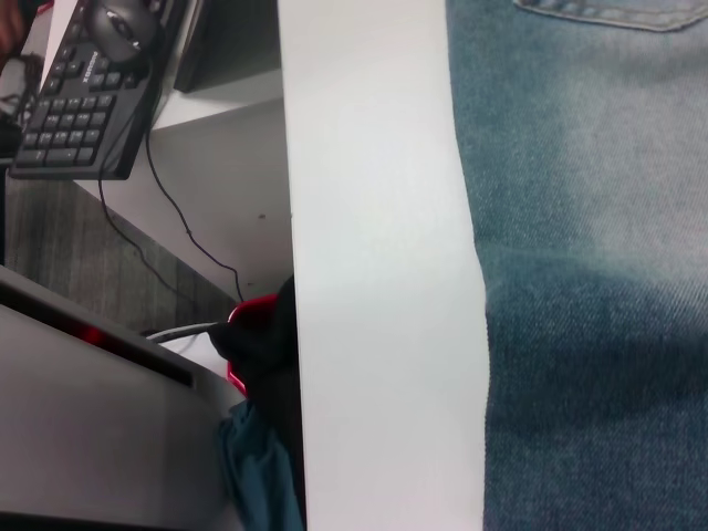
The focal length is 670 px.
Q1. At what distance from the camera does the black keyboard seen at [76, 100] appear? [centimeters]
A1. about 75.7 cm

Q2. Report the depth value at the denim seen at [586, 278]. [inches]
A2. about 9.1 in

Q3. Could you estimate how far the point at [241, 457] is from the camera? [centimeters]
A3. about 67.0 cm

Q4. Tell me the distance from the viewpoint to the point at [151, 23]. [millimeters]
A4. about 759 mm

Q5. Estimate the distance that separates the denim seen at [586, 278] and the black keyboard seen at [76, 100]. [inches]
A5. about 27.0 in

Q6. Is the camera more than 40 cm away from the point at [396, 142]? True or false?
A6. false

